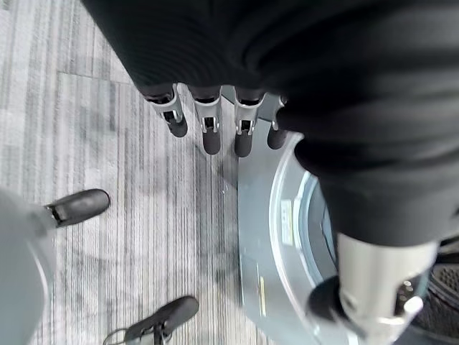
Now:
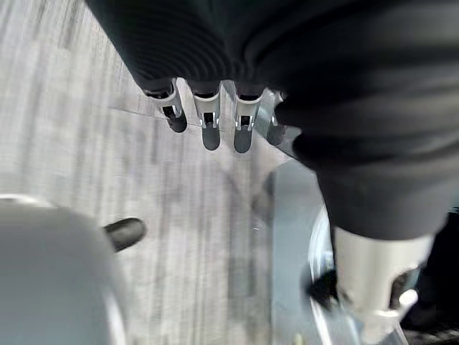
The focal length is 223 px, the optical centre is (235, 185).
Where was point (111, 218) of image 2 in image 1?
[70, 187]
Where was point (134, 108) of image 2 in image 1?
[87, 72]
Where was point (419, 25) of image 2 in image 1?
on the gripper
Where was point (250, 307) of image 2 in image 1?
[220, 263]
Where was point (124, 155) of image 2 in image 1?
[79, 122]
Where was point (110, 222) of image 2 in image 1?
[70, 192]
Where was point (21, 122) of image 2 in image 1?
out of view
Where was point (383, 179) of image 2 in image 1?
on the gripper
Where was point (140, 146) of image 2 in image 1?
[96, 113]
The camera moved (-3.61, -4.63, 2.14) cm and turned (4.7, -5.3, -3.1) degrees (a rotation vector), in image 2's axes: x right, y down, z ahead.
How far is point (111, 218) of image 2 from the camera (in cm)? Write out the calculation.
Match in image 1: (70, 187)
Lens distortion: small
Without the rotation = (70, 187) rotated by (-4.7, 5.3, 3.1) degrees = (99, 197)
Shift in y = 197 - 218 = -21 px
Pixels from centre = 197 - 185 = 12 px
Depth = (focal length · move down - pixels from centre · move ahead) / shift = (223 · (-4.63) - 12 · 2.14) / (-21) = (-1032.49 - 25.68) / (-21) = -1058.17 / (-21) = 50.4 cm
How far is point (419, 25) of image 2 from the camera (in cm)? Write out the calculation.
Match in image 1: it moves with the camera, so can't triangulate
Depth by eye ≈ 3.9 cm
